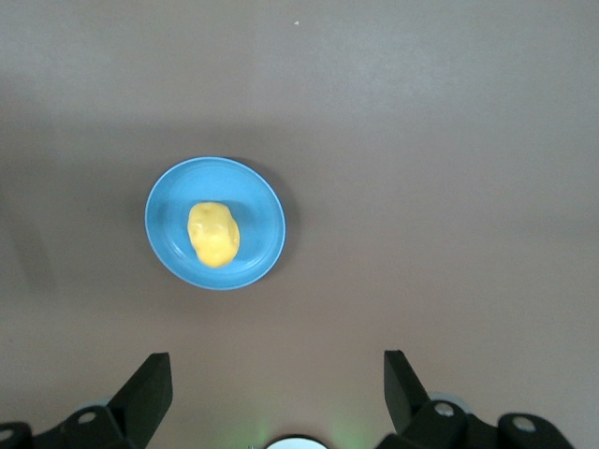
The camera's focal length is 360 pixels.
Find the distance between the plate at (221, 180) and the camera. 0.507 m
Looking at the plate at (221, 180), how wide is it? 0.199 m
